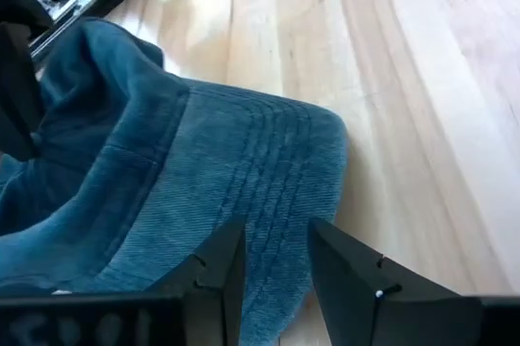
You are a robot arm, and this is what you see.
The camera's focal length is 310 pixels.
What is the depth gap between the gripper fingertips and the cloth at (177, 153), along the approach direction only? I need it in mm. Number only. 45
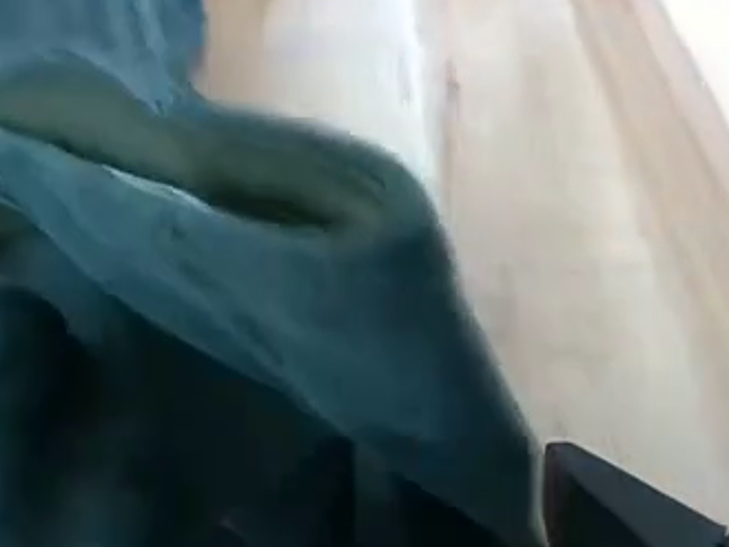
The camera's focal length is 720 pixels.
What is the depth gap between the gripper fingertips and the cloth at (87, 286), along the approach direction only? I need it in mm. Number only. 35
